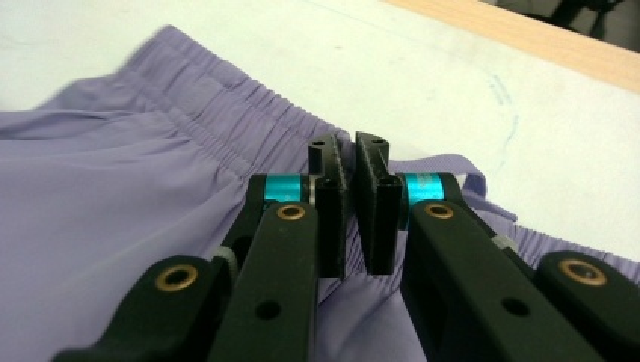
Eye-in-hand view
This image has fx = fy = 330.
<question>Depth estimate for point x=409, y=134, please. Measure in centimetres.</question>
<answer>16.1 cm.</answer>
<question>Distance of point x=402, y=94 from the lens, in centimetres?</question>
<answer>17.3 cm.</answer>
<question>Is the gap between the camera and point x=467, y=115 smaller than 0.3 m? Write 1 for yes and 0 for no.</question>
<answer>1</answer>
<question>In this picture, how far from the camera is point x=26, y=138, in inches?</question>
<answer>5.5 in.</answer>
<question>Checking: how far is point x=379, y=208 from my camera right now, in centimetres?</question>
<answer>8.4 cm.</answer>
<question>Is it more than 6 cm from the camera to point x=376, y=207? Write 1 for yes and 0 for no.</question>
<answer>1</answer>
